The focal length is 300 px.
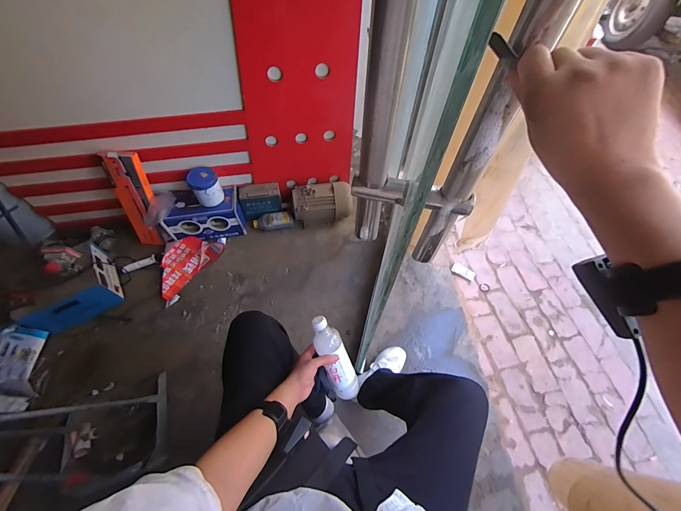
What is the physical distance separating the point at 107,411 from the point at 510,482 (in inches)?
55.69

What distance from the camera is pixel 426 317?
51.07 inches

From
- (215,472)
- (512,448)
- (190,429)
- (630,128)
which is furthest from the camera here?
(512,448)

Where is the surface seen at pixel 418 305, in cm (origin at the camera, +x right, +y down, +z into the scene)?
(34.6, 22.2, 133.1)

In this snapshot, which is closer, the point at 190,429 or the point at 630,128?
the point at 630,128

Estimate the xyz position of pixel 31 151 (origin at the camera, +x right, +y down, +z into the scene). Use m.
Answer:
(-1.162, -0.393, 1.131)

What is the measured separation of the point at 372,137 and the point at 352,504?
55.5cm

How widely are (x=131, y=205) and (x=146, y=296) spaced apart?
399 mm

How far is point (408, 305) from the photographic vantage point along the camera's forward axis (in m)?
1.314

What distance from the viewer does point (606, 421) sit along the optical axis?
1268 mm

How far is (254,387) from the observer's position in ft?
2.121

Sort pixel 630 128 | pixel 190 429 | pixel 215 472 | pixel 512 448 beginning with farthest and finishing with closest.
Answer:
1. pixel 512 448
2. pixel 190 429
3. pixel 215 472
4. pixel 630 128

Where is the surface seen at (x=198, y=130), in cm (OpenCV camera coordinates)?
(-54.7, -48.3, 116.0)

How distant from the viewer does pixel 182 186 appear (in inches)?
52.89

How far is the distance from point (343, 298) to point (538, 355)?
37.05 inches

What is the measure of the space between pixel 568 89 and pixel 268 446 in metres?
0.579

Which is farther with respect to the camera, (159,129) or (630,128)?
(159,129)

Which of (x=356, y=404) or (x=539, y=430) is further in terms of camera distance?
(x=539, y=430)

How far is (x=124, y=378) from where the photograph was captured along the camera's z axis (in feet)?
3.693

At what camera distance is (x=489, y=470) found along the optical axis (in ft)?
3.380

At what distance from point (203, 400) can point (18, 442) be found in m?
0.529

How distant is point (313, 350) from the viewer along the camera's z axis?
69.9cm

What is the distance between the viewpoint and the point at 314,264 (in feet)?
4.604
